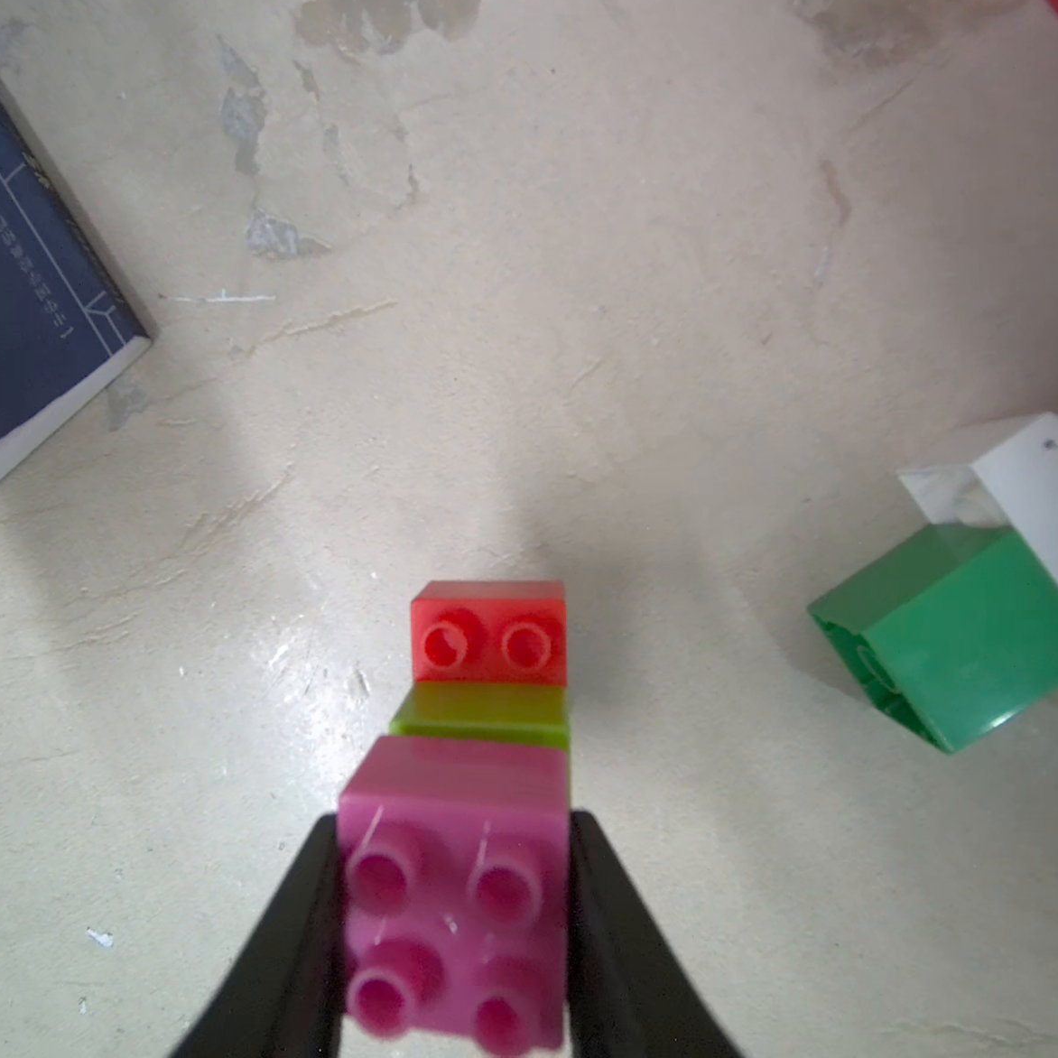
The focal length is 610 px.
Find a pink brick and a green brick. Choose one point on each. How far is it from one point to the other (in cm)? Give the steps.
Pink brick: at (452, 819), depth ≈ 8.3 cm
Green brick: at (958, 635), depth ≈ 13.5 cm
Gap in the image plane ≈ 11.2 cm
Depth gap = 13.5 − 8.3 = 5.2 cm
Straight-line distance = √(gap in the image plane² + depth gap²) = √(11.2² + 5.2²) = 12.3 cm
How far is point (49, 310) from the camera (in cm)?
19.5
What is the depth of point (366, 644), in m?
0.190
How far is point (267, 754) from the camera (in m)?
0.196
